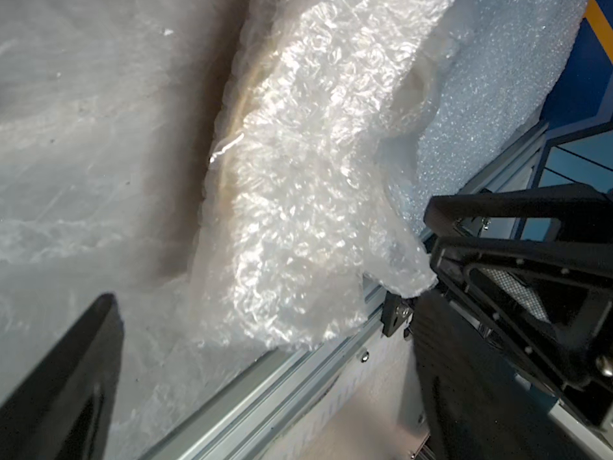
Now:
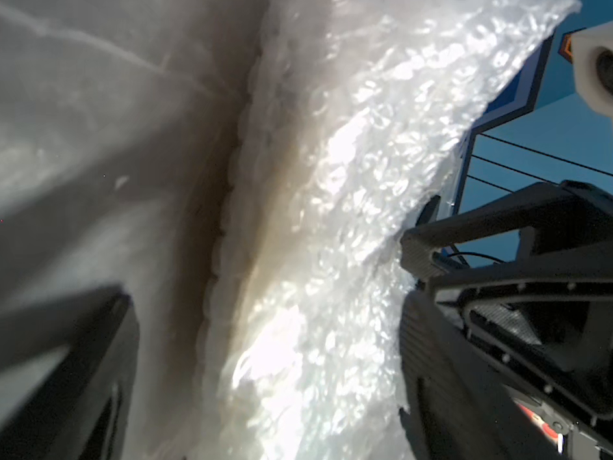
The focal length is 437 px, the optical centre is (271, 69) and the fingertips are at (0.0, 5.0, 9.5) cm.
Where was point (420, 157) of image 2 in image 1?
[379, 65]
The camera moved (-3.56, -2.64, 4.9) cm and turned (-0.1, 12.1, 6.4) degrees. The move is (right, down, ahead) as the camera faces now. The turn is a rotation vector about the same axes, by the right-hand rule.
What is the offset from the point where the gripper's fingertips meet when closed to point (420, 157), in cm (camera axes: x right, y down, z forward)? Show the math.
In image 1: (379, 65)
Lens distortion: small
Without the rotation = (379, 65) rotated by (0.1, -12.1, -6.4) degrees = (284, 58)
Shift in x = 284 - 420 = -136 px
Pixels from centre = 284 - 271 = 13 px
Depth = (focal length × move right - pixels from centre × move ahead) / shift = (437 × (-3.56) - 13 × 4.9) / (-136) = (-1555.72 - 63.7) / (-136) = -1619.42 / (-136) = 11.9 cm
Right of the camera ≈ 4.1 cm
Down from the camera ≈ 2.2 cm
Offset = (right, down, depth) - fingertips = (4.1, 2.2, 11.9) - (0.0, 5.0, 9.5) = (4.1, -2.8, 2.4) cm
If I closed now, would that point be between the fingertips? no
